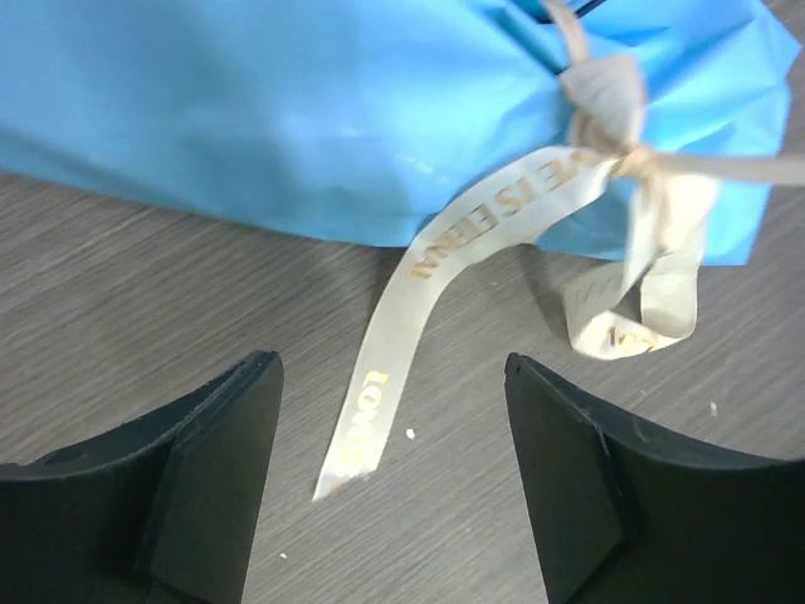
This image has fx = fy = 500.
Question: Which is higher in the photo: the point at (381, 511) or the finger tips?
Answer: The finger tips are higher in the photo.

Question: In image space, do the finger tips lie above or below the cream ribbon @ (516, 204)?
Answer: In the photo, the finger tips are below the cream ribbon @ (516, 204).

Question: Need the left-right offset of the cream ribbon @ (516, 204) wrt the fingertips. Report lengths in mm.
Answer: I'd say 44 millimeters to the right.

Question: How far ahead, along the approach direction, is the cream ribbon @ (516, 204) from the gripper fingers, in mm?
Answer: It's 58 millimeters.

